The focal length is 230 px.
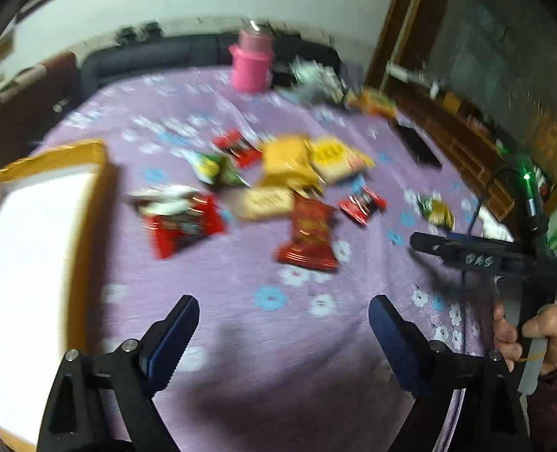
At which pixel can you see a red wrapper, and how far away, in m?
(182, 225), 0.172 m

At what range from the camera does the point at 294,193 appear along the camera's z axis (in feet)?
0.708

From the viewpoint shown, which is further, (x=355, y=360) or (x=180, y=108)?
(x=180, y=108)

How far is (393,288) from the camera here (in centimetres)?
18.9

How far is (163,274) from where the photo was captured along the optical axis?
161 mm

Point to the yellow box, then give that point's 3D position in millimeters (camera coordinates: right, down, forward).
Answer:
(94,221), at (-162, -6, 156)

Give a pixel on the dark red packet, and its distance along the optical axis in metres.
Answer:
(310, 232), 0.181 metres

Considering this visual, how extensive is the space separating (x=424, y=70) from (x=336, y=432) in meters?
1.704

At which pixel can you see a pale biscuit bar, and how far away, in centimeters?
(267, 202), 21.7 centimeters

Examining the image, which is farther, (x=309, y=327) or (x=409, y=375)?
(x=309, y=327)

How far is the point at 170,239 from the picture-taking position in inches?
6.61

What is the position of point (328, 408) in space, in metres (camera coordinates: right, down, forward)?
(0.033, 0.121, 0.116)

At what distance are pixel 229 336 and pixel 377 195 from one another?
0.716 ft

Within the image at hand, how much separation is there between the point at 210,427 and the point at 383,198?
29.8 centimetres

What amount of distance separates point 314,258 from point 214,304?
0.281 ft

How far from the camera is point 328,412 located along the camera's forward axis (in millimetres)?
114

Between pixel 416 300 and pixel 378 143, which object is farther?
pixel 378 143

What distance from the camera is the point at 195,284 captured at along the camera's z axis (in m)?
0.162

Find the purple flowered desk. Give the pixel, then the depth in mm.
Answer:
[248,345], 140 mm

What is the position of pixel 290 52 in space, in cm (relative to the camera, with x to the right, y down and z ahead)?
(6.7, -111.0, 116.7)

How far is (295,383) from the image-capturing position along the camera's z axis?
126mm

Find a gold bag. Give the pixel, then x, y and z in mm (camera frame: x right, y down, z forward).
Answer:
(287, 161), at (9, -66, 230)

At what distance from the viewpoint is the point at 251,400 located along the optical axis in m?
0.114
